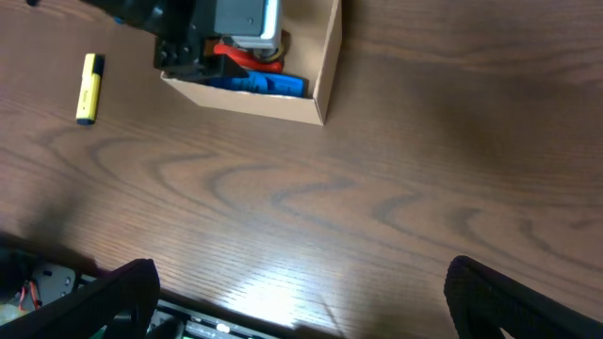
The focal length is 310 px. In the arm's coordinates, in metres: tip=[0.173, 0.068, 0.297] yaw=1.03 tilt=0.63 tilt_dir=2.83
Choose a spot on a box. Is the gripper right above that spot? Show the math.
Box: pixel (311, 15)
Where the gripper would land: (338, 237)
Gap right in the picture ≈ -0.033 m
Gap up in the picture ≈ 0.319 m
Picture right, in the arm's axes = (cos(yaw), sin(yaw)) = (cos(1.03), sin(1.03)) = (0.515, 0.857)
Picture up, in the arm's axes = (-sin(yaw), cos(yaw)) = (-0.857, 0.515)
Move = gap right * picture right + gap up * picture up = -0.033 * (0.515, 0.857) + 0.319 * (-0.857, 0.515) = (-0.290, 0.136) m
New position = tip + move = (0.173, 0.068) + (-0.290, 0.136) = (-0.117, 0.204) m
Distance to move = sqrt((-0.290)^2 + 0.136^2) = 0.320 m
Lined up (within 0.02 m)? 0.320 >= 0.02, so no
